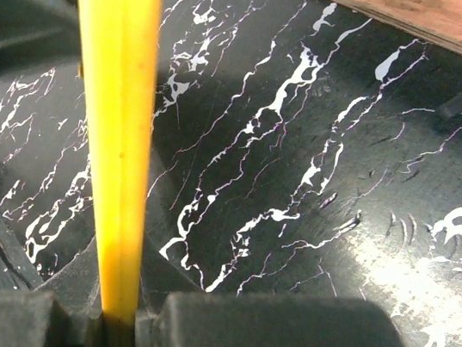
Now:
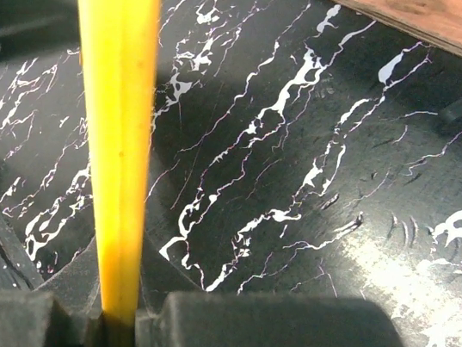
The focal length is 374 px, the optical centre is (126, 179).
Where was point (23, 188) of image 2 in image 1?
[23, 190]
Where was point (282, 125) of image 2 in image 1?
[280, 124]
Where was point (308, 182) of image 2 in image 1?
[306, 180]
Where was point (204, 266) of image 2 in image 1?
[203, 266]
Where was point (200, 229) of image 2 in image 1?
[199, 229]
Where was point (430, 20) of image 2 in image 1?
[426, 17]
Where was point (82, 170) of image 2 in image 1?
[81, 172]
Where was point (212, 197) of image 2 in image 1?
[211, 197]
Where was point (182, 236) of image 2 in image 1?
[181, 236]
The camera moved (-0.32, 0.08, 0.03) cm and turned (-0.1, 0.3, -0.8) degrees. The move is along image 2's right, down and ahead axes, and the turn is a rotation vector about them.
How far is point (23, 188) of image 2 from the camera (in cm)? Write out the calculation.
Match in image 1: (23, 190)
Lens distortion: small
With the camera's turn undone = (23, 190) rotated by (0.1, -0.3, 0.8) degrees = (21, 188)
Parallax in x = 21 - 23 = -2 px, too small to triangulate
Depth by eye ≈ 44.7 cm
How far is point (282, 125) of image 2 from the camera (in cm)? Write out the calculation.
Match in image 1: (280, 124)
Lens distortion: small
With the camera's turn undone = (280, 124) rotated by (0.1, -0.3, 0.8) degrees = (279, 126)
Parallax in x = 279 - 282 = -3 px, too small to triangulate
Depth by eye ≈ 31.1 cm
